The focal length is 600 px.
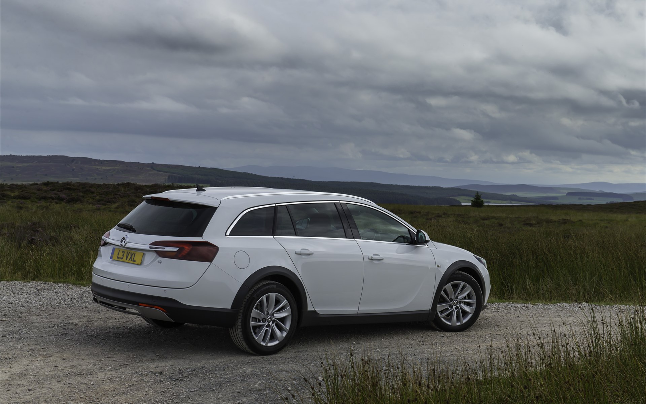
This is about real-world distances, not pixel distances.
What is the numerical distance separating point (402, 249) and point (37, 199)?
153 feet

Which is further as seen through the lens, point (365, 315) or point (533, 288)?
point (533, 288)

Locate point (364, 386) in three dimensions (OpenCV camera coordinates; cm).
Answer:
(30, 135, 438)

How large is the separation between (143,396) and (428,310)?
13.0 ft

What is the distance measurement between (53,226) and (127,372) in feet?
50.4

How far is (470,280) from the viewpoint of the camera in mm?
8242

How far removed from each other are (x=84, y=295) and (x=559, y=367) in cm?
899

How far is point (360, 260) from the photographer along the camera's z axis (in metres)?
7.18

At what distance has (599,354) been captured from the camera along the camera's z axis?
507 cm

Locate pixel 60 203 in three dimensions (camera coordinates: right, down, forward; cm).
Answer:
(-2029, 9, 4609)

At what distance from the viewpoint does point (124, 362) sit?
6602 millimetres

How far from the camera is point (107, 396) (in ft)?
17.9

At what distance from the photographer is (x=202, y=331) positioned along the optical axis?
804 centimetres

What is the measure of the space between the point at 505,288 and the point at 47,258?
10.4 m

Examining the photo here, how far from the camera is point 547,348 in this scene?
646 cm

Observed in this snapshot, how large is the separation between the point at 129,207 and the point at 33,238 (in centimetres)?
2657

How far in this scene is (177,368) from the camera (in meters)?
6.24

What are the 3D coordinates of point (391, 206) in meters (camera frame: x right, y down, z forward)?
(7.15, 0.44, 62.00)

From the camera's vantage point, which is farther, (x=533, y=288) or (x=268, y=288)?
(x=533, y=288)

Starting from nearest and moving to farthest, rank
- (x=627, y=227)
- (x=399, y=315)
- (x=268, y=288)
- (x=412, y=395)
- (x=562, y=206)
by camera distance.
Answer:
(x=412, y=395) < (x=268, y=288) < (x=399, y=315) < (x=627, y=227) < (x=562, y=206)

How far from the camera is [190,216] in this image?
6.45 m

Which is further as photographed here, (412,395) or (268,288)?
(268,288)

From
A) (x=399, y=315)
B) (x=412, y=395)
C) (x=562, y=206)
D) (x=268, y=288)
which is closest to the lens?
(x=412, y=395)
